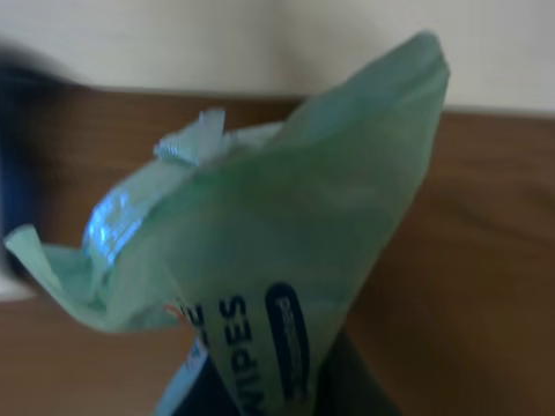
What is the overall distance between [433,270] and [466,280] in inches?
1.04

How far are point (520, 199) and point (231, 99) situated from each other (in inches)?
9.77

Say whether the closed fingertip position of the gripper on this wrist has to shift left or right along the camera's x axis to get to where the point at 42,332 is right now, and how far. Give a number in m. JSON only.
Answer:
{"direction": "left", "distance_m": 0.138}

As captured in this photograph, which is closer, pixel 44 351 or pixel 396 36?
pixel 44 351

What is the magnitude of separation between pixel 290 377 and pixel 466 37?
0.26 m

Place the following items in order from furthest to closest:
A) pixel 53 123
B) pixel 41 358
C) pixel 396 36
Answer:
1. pixel 53 123
2. pixel 396 36
3. pixel 41 358

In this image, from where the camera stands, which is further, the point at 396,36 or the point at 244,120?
the point at 244,120

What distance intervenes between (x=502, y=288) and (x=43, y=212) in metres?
0.33

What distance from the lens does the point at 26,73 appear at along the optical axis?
0.26m

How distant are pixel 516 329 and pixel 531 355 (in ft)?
0.06

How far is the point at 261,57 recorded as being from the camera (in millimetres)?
254

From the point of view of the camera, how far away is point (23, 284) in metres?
0.22

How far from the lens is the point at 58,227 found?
240 mm

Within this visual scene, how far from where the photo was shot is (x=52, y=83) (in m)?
0.27

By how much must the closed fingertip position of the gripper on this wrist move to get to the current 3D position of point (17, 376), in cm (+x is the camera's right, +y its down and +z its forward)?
(-14.6, 6.2, 11.5)

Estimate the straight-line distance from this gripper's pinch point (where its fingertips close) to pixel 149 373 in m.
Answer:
0.16

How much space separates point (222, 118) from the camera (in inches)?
11.21

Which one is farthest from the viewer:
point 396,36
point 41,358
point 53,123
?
point 53,123

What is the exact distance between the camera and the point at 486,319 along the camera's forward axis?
27.1 cm

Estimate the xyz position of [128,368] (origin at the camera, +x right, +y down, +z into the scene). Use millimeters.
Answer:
(-88, 95, 220)

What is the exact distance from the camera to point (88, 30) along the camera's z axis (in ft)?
0.74

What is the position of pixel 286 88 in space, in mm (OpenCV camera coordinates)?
(7, -92, 289)

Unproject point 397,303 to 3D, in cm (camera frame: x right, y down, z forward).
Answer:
(8.4, 6.7, 26.5)

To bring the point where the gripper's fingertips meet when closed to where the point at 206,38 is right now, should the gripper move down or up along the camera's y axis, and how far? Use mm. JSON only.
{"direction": "up", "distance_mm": 142}

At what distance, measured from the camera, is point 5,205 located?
0.24 meters

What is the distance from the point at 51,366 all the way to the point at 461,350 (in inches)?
10.40

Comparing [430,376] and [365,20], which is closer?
[365,20]
